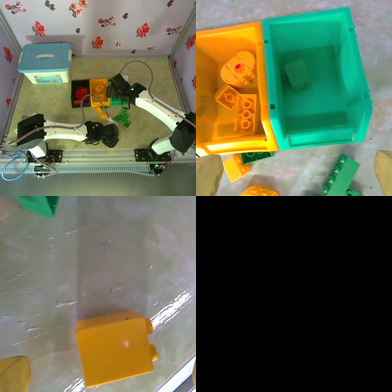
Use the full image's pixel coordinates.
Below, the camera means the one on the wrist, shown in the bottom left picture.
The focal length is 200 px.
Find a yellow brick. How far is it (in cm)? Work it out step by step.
Pixel: (114, 347)
Endpoints: (79, 354), (148, 340)
Size in pixels = sqrt((148 - 79)^2 + (354 - 340)^2) = 70 px
True size: about 3.8 cm
Depth = focal length * true size / size in pixels = 200 * 3.8 / 70 = 10.9 cm
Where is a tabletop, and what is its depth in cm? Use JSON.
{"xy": [174, 246], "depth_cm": 14.3}
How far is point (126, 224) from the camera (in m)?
0.139
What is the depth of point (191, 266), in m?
0.145
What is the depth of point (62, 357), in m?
0.134
